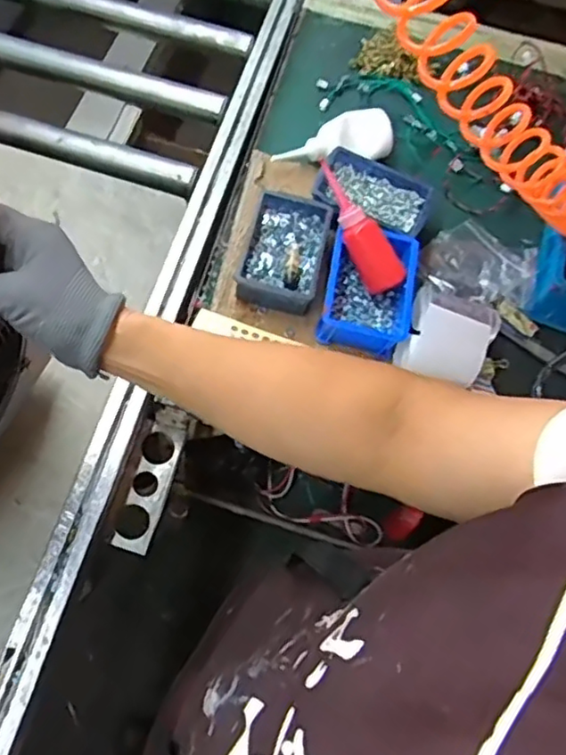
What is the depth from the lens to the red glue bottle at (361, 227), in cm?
73.2
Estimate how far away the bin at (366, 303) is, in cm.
74.5
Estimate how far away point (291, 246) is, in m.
0.748
